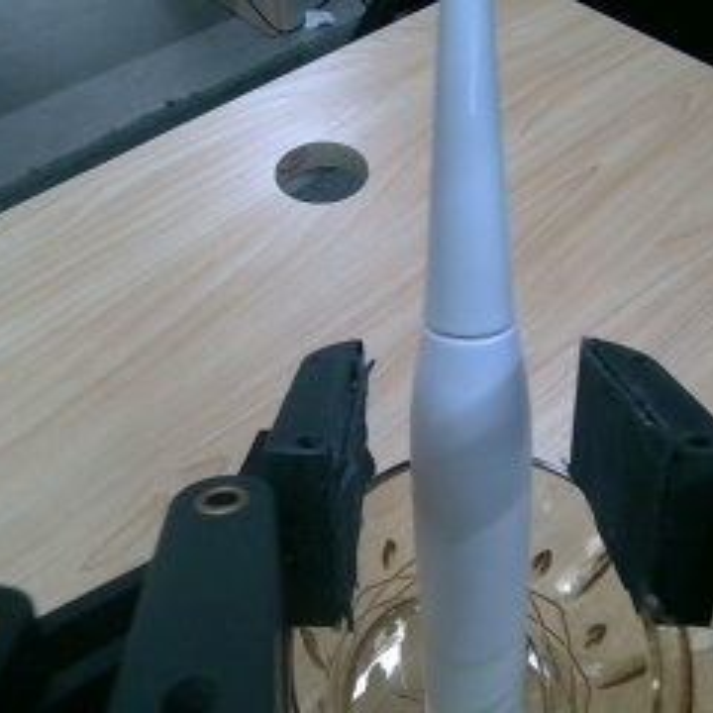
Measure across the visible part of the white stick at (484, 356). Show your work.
True size: about 1.4 cm
Endpoints: (420, 356), (521, 356)
Apparent size = 521 - 420 = 101 px
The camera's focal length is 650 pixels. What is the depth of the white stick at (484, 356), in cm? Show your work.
Distance = focal length * true size / apparent size = 650 * 1.4 / 101 = 9.0 cm
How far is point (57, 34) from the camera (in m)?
1.46
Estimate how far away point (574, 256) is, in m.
0.31
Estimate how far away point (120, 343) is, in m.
0.28
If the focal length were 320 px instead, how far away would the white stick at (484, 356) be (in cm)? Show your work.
Distance = focal length * true size / apparent size = 320 * 1.4 / 101 = 4.4 cm
